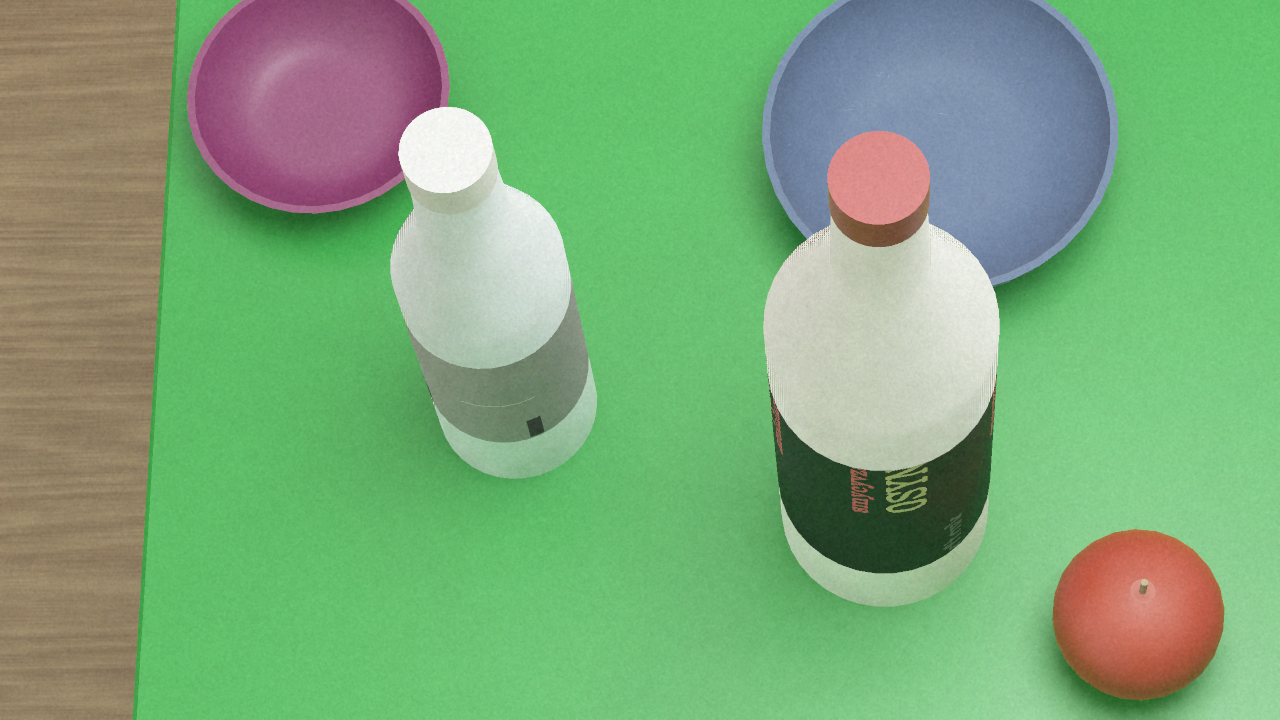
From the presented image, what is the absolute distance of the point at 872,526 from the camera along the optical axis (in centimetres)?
125.0

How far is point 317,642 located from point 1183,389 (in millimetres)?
334

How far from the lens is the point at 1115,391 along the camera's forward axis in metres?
1.359

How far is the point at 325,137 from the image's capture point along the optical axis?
55.70 inches

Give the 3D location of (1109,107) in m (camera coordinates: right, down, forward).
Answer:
(0.175, -0.094, 1.365)

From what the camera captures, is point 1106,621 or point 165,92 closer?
point 1106,621

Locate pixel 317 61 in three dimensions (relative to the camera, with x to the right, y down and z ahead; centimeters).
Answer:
(-12.6, -11.7, 142.7)

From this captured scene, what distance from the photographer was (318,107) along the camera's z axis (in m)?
1.420

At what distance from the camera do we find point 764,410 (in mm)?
1366

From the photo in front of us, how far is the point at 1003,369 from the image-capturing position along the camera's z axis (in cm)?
136.6

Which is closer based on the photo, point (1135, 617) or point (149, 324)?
point (1135, 617)

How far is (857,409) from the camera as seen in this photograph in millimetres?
1156

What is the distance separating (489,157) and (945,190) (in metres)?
0.284

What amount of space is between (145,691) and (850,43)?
36.2cm

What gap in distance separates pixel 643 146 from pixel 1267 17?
0.246 meters

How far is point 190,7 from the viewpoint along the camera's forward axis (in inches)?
56.84

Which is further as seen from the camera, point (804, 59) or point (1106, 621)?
point (804, 59)
